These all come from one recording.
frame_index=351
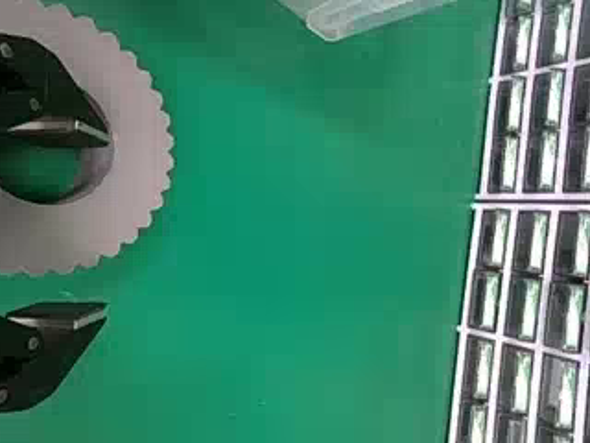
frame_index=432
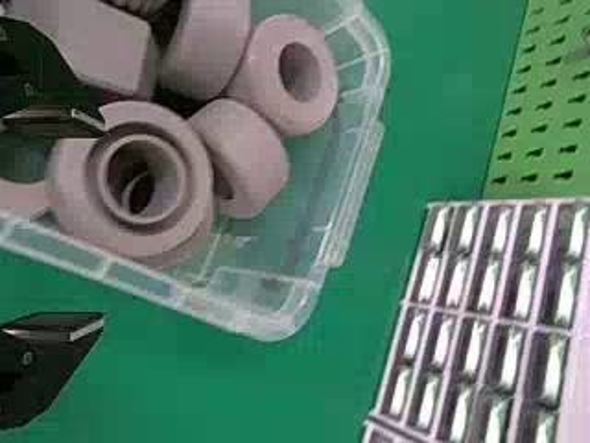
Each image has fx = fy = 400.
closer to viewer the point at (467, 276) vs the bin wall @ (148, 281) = bin wall @ (148, 281)
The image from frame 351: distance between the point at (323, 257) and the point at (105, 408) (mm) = 192
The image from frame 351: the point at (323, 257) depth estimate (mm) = 335
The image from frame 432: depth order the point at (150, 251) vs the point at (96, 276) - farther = point at (150, 251)
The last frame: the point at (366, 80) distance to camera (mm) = 356
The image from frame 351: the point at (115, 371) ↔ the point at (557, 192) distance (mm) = 492
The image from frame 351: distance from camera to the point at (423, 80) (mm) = 435
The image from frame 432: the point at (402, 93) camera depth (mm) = 598
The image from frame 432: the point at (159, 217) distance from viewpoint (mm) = 257
